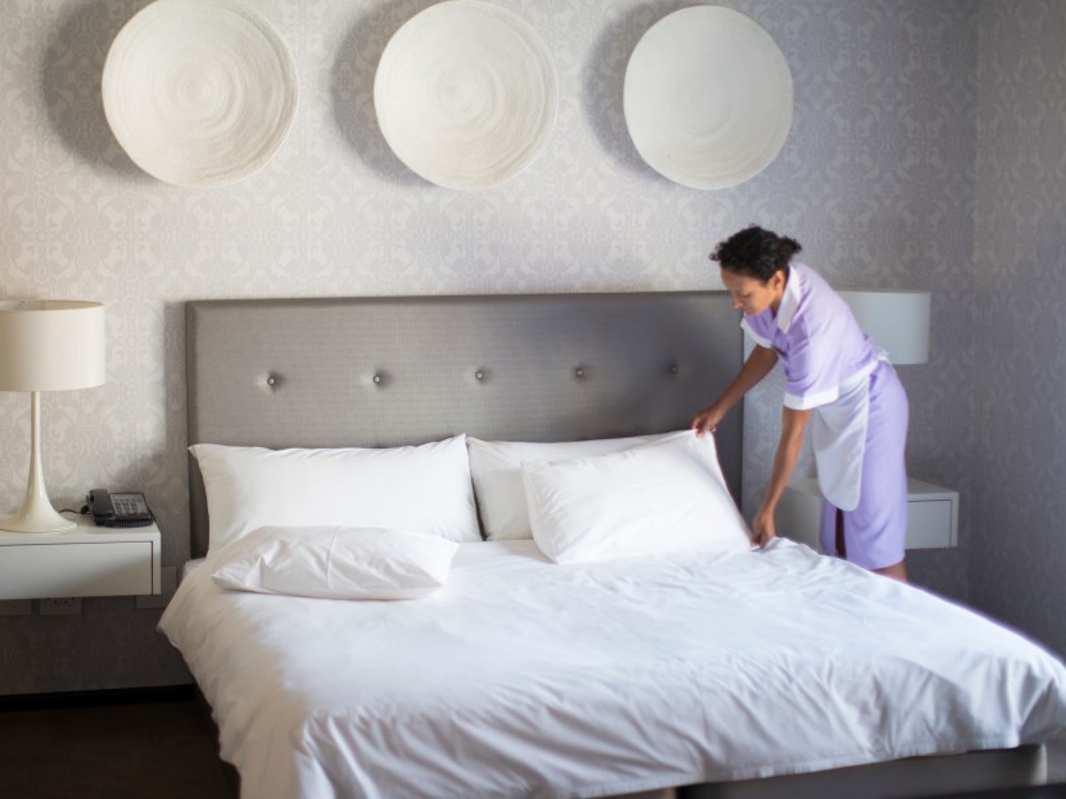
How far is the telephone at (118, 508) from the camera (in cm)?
369.1
